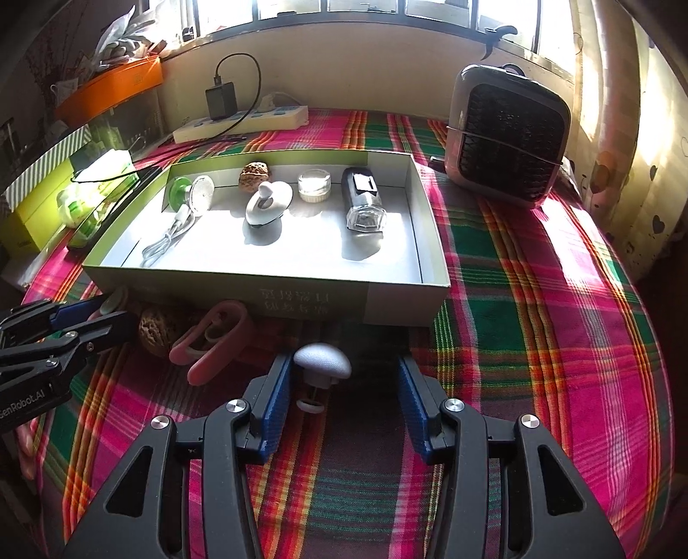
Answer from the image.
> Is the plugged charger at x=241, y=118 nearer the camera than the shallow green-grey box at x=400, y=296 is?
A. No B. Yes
A. No
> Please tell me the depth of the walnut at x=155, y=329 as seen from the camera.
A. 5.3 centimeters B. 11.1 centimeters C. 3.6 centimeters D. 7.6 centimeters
B. 11.1 centimeters
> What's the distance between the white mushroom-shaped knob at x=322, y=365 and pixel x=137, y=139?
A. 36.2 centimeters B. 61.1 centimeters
B. 61.1 centimeters
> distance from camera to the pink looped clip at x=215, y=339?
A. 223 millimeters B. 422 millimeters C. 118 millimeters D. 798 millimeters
C. 118 millimeters
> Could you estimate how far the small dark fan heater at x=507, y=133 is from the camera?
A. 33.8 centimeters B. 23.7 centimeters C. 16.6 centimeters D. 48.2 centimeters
C. 16.6 centimeters
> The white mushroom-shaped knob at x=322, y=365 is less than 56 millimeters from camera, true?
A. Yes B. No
B. No
